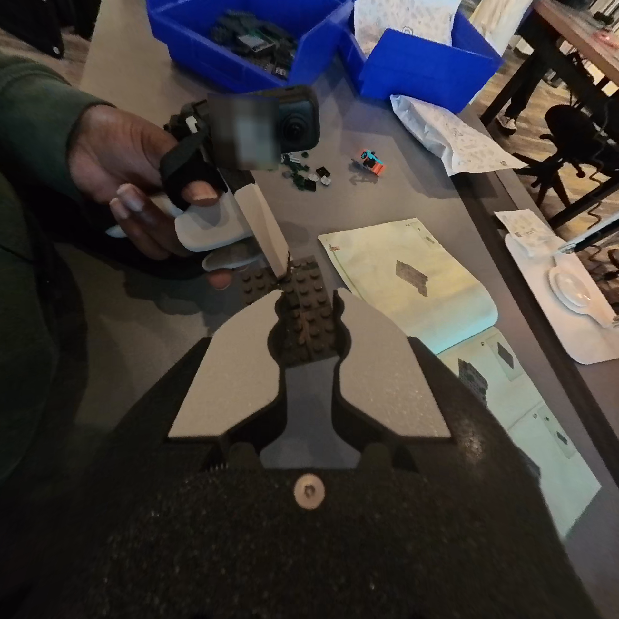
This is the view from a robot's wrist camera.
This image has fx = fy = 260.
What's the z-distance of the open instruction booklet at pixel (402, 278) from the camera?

0.322m

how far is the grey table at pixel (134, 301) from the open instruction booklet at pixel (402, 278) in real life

0.289m

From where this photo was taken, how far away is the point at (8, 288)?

0.158m

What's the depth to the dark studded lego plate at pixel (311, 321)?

0.136m

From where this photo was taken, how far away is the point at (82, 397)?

0.197m

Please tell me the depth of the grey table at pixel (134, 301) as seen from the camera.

0.236m

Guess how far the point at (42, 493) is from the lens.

0.170m

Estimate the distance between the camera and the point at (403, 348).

0.089m

